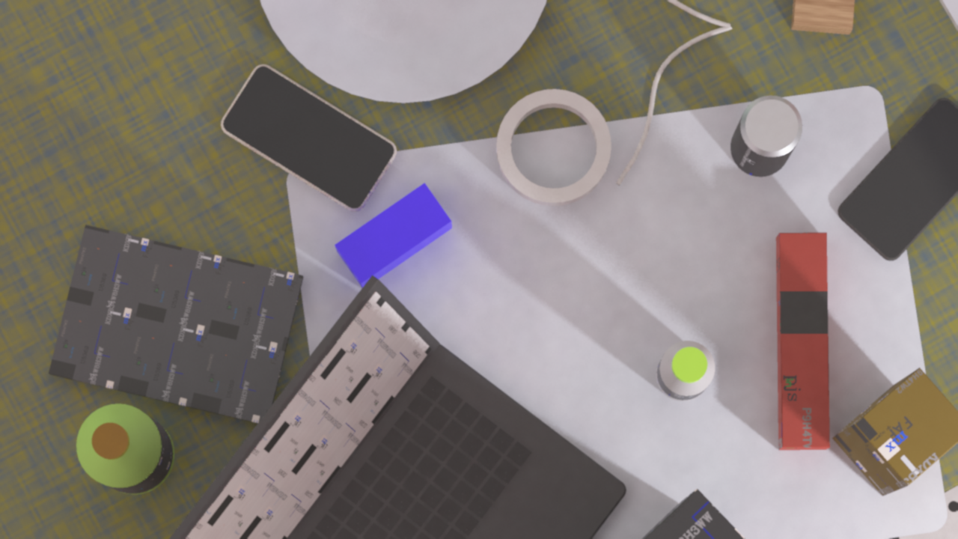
Query: what is distance of the box at (802, 341) to the camera
[cm] Round it.
Result: 308 cm
Query: Estimate the distance from the camera to the spot at (321, 476). [cm] Round it.
Result: 306 cm
Query: Depth reading at the bottle at (685, 370) in cm? Round it.
Result: 300 cm
Query: Tell me how far into the scene the spot at (310, 174) sits, measured from the camera. [cm] Round it.
Result: 312 cm
Query: Please tell me the depth of the can at (766, 135) as seen from the camera. [cm] Round it.
Result: 300 cm
Query: depth from camera for the book at (176, 324)
[cm] Round it.
Result: 311 cm
Query: At what distance from the camera does the spot at (826, 260) appear in cm? Round it.
Result: 308 cm
Query: How far off is the spot at (572, 454) from whoever took this picture in cm? Round it.
Result: 309 cm
